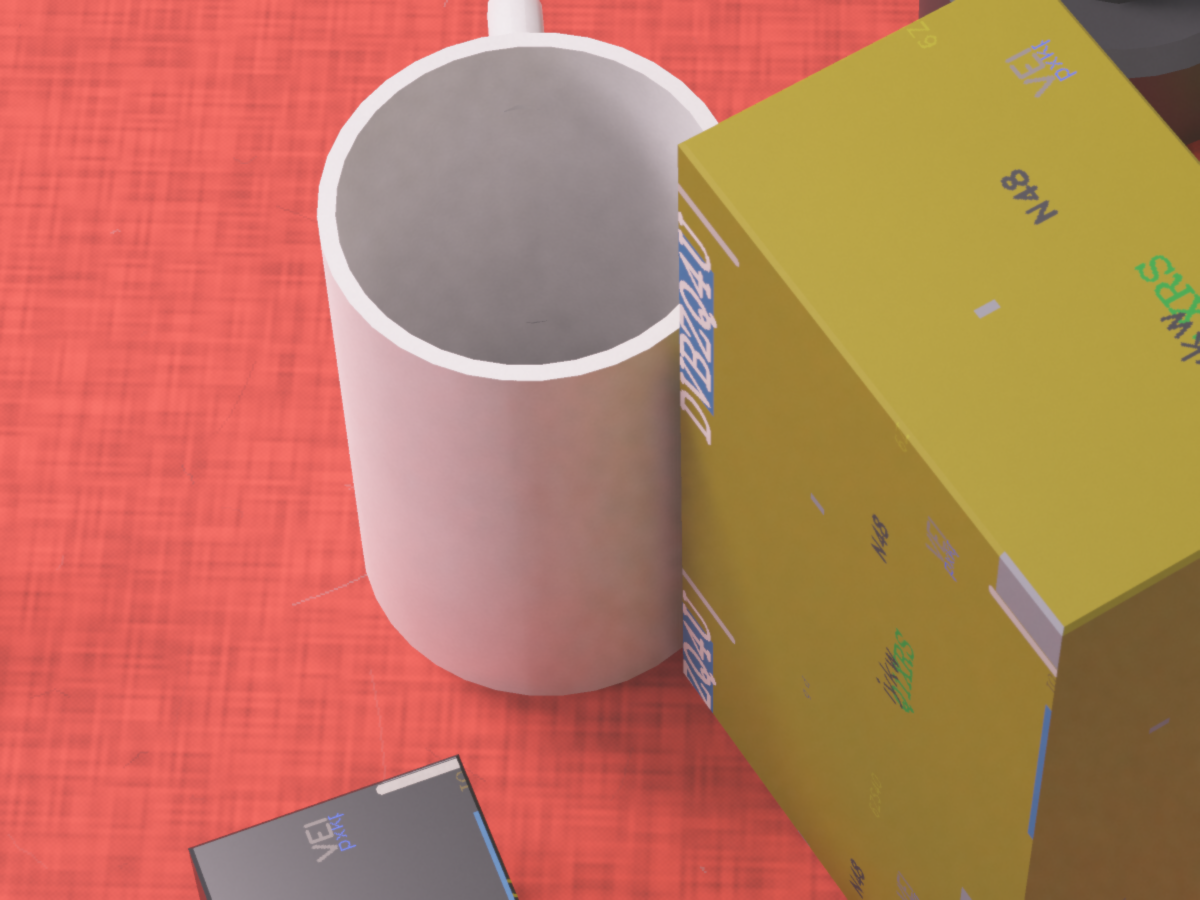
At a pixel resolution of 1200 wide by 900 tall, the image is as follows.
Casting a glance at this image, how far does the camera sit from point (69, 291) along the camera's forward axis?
0.84 m

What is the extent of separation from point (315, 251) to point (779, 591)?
0.554 ft

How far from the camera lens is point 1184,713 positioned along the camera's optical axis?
65.0cm

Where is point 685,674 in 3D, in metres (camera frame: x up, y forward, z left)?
(-0.042, 0.788, -0.016)

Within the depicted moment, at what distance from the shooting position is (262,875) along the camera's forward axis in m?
0.73

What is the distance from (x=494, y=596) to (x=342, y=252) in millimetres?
80

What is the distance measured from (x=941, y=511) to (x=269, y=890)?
16.3 cm

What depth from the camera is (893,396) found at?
0.62m

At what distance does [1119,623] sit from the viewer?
608 mm

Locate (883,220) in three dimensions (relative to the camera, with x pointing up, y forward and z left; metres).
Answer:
(0.034, 0.638, -0.043)

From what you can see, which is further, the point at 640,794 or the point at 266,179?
the point at 266,179

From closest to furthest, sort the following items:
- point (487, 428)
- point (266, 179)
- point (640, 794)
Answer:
point (487, 428) → point (640, 794) → point (266, 179)

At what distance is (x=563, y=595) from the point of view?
29.77 inches

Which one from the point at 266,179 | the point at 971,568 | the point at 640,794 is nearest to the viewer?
the point at 971,568

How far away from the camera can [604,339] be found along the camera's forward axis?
0.81 metres

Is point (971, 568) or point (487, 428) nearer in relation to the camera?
point (971, 568)

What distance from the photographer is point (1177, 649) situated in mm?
628

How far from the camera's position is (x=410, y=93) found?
0.73 meters

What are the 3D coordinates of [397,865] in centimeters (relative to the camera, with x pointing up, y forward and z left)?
(-7.1, 72.6, 3.5)

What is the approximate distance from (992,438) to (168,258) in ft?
0.88

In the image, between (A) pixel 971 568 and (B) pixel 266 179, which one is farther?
(B) pixel 266 179

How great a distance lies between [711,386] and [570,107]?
7.8 cm

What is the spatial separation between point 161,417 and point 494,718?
0.09 m
